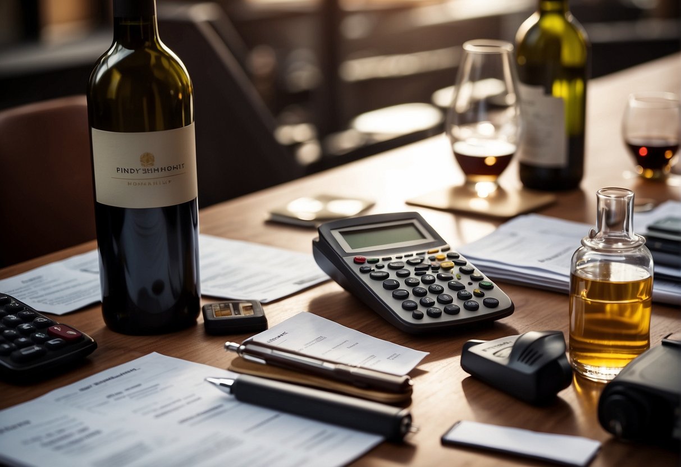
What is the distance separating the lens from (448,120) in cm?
135

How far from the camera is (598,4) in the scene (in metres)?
6.21

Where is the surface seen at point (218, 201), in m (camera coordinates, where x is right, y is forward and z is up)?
(-0.31, 2.05, 0.08)

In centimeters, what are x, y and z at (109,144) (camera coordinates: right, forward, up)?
(-22, 77, 8)

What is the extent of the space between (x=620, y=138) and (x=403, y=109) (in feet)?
8.07

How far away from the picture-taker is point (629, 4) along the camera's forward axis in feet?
20.3

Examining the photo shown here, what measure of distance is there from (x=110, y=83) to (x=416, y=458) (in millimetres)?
444

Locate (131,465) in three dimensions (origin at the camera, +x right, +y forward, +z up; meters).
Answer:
(-0.15, 0.59, -0.17)

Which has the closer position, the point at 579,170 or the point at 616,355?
the point at 616,355

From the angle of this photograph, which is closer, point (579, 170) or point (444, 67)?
point (579, 170)

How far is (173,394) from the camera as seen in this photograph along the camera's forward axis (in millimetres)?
695

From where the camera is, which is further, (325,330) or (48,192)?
(48,192)

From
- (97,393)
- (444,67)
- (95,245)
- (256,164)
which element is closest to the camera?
(97,393)

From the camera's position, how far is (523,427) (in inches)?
25.5

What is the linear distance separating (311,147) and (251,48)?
787 mm

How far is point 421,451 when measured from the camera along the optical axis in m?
0.61

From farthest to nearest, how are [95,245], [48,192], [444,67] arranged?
[444,67], [48,192], [95,245]

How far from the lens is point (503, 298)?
33.4 inches

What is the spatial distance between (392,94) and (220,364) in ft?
14.3

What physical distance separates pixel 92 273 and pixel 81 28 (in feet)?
10.4

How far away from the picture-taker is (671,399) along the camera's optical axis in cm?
59

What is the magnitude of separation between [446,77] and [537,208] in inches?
165

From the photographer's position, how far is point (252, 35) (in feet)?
14.4
